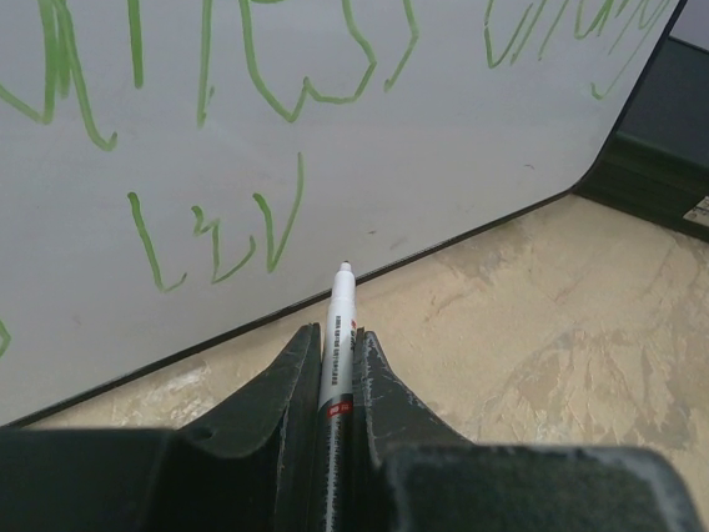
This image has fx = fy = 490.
Kindly provide the distance between the spot at pixel [371, 217] and the spot at pixel [542, 240]. (Unit: centimeters) Answer: Around 17 cm
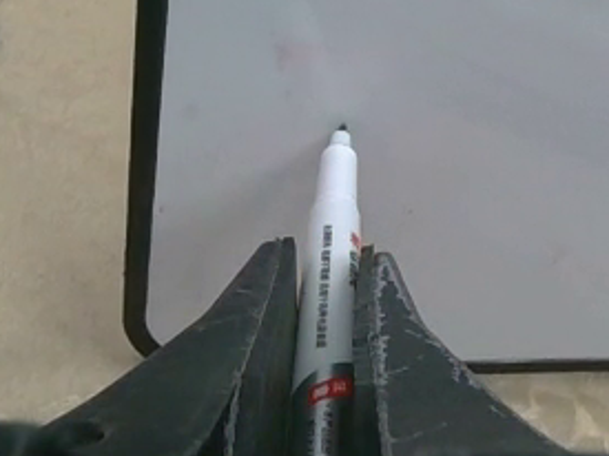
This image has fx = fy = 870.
Kindly provide the distance between the spot at pixel [382, 288] and the spot at pixel [605, 260]. (Unit: centimeters) Answer: Around 14 cm
